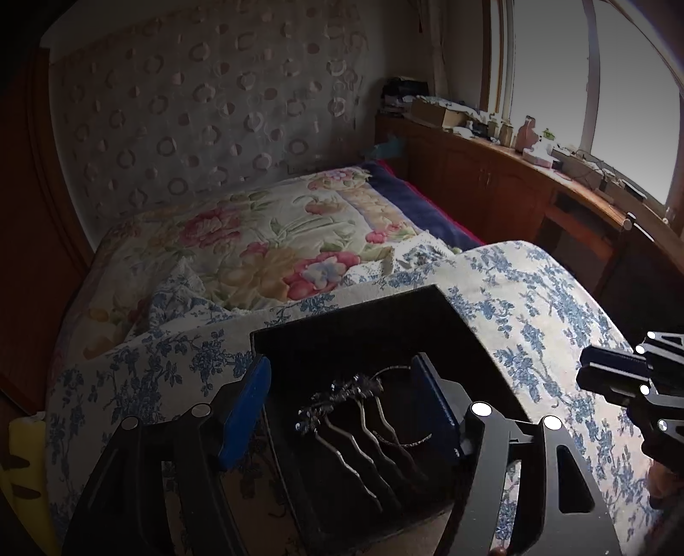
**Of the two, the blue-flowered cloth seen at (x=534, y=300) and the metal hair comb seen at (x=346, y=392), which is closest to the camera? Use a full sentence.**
Comparing the blue-flowered cloth seen at (x=534, y=300) and the metal hair comb seen at (x=346, y=392), the smaller distance from the camera belongs to the metal hair comb.

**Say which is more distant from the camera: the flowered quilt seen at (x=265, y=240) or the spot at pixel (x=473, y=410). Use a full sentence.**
Of the flowered quilt seen at (x=265, y=240) and the spot at pixel (x=473, y=410), the camera is farther from the flowered quilt seen at (x=265, y=240).

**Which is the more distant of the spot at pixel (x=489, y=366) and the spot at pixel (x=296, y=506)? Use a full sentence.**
In terms of distance to the camera, between the spot at pixel (x=489, y=366) and the spot at pixel (x=296, y=506) the larger belongs to the spot at pixel (x=489, y=366).

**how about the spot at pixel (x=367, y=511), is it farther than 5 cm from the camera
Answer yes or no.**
Yes

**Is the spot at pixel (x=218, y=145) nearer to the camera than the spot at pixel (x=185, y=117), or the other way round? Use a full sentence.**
Looking at the spot at pixel (x=185, y=117) and the spot at pixel (x=218, y=145), what sits nearer the lens is the spot at pixel (x=185, y=117).

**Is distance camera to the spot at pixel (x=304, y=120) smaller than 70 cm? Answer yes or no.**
No

